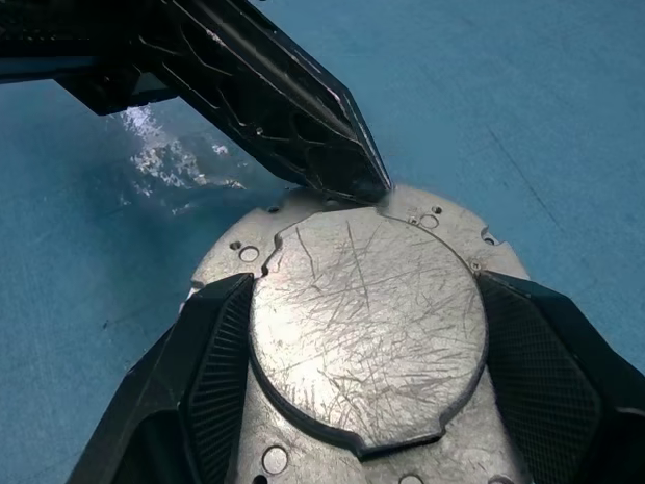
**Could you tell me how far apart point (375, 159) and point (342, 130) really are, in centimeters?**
1.3 cm

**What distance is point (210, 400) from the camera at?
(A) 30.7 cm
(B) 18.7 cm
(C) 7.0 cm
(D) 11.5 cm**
C

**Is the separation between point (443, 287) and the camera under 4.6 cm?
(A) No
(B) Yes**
A

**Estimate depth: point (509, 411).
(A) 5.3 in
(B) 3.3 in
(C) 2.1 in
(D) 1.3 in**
B

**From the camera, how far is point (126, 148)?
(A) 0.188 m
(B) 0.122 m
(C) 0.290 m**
A

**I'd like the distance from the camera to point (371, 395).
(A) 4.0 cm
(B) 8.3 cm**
B

